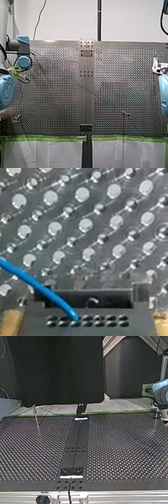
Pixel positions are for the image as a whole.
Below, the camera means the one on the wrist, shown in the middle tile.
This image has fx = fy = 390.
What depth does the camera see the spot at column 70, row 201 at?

The depth is 24.7 cm.

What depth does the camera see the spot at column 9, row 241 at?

The depth is 25.6 cm.

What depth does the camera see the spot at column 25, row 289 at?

The depth is 26.7 cm.

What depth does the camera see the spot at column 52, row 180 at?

The depth is 24.3 cm.

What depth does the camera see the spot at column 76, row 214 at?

The depth is 24.9 cm.

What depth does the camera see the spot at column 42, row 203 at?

The depth is 24.8 cm.

